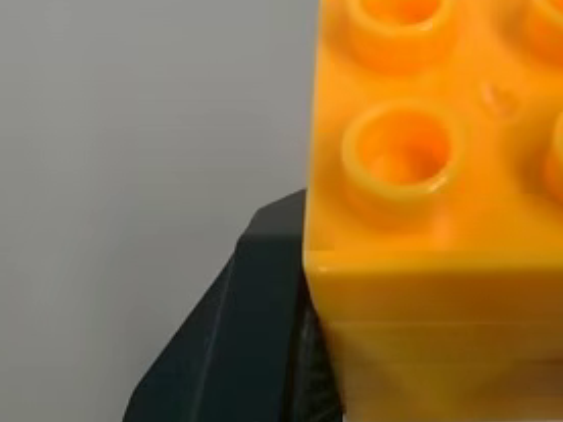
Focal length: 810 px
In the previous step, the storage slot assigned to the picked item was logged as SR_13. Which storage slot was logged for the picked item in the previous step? The storage slot logged was SR_13.
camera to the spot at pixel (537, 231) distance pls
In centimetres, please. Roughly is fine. ~6 centimetres.
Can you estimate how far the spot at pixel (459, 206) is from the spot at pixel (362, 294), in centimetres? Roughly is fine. ~1 centimetre.
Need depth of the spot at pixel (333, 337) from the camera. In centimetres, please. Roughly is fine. ~7 centimetres.
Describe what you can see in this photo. A bright yellow-orange toy building block fills the right side of the view, very close to the camera. A dark, angular piece that looks like part of a gripper sits beside it at the bottom. The rest of the background is a plain grey surface.
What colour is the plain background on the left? Grey
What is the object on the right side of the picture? It is a large plastic toy building block with hollow round studs on top.
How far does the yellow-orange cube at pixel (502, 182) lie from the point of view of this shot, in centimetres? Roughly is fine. ~7 centimetres.
